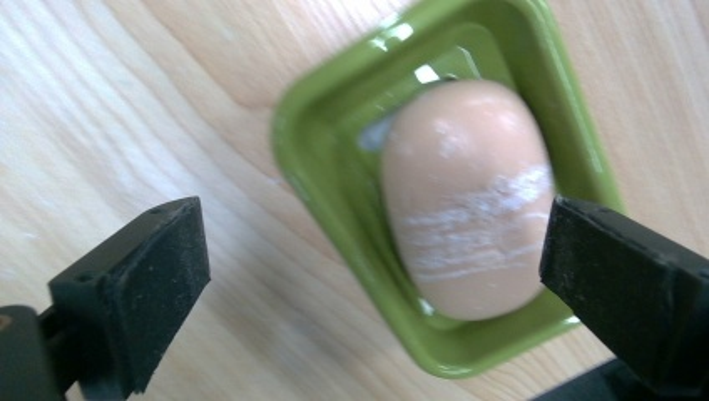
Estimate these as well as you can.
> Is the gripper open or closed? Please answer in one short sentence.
The gripper is open.
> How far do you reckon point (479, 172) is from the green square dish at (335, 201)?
around 50 millimeters
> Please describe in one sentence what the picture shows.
The picture shows a tan, oval object with whitish streaks resting in a green dish on a light wood-grain surface, with dark gripper fingers visible at the left and right edges.
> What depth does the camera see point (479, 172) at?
around 120 millimeters
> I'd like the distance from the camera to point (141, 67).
around 138 millimeters
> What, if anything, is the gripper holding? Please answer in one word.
Nothing
